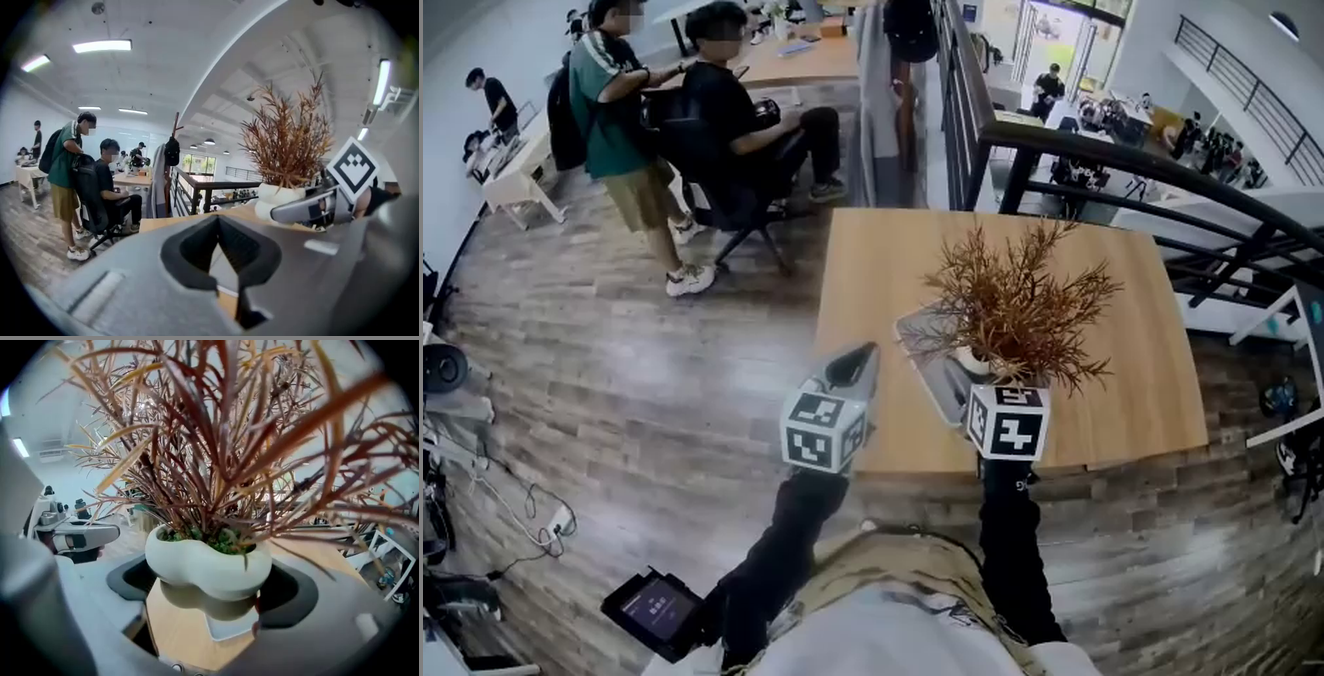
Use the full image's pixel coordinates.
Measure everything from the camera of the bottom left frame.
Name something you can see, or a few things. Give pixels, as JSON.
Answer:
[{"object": "white pot", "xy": [208, 565]}, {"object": "tray", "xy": [227, 626]}]

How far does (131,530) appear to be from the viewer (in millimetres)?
2516
